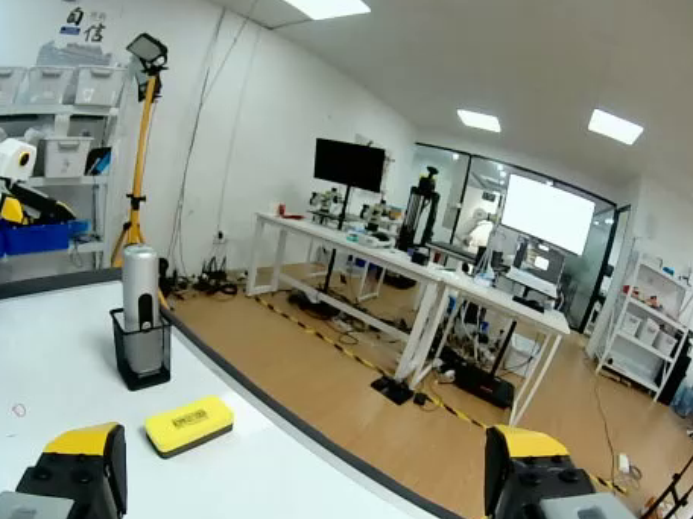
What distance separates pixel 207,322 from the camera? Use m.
That's 2.107 m.
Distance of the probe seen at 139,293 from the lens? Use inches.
Its depth is about 13.4 in.
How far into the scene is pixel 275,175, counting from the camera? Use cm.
Estimated at 331.0 cm.
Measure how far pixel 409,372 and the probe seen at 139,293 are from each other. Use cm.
191.1 cm
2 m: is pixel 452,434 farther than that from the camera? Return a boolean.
false
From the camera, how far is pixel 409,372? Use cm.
198.4 cm.
